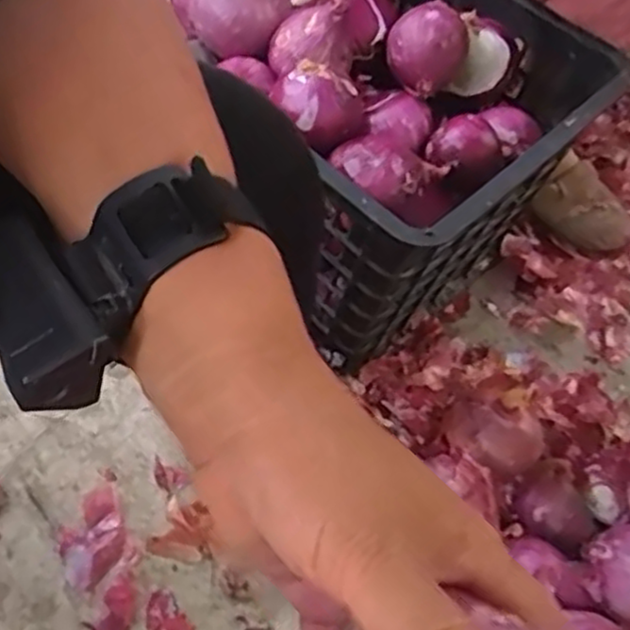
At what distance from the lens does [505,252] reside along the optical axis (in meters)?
0.93

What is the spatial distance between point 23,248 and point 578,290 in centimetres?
79.8

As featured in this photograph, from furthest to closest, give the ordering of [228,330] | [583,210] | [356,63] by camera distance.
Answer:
[583,210], [356,63], [228,330]

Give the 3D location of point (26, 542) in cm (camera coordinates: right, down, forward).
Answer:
(-27.6, 21.6, 66.2)

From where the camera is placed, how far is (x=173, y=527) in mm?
695

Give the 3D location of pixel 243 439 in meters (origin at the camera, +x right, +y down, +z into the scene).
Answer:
(-0.022, 0.035, 0.209)

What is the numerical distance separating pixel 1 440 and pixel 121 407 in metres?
0.13

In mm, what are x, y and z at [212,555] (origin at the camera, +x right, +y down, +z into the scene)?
(-101, 226, 689)

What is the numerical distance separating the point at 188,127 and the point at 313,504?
14.5 centimetres

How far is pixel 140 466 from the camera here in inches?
28.31

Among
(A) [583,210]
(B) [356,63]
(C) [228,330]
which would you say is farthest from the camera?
(A) [583,210]

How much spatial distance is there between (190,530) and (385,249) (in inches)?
12.97

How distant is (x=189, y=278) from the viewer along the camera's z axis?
228 millimetres

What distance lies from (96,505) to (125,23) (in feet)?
1.74

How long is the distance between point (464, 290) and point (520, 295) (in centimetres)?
6.7

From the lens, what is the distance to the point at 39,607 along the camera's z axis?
0.64m

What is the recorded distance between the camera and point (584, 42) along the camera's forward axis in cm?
72.3

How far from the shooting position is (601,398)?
846 mm

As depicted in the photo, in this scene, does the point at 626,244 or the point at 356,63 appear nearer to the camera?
the point at 356,63

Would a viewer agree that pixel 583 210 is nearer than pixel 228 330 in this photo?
No

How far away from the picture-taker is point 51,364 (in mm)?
217

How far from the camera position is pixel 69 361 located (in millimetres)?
219
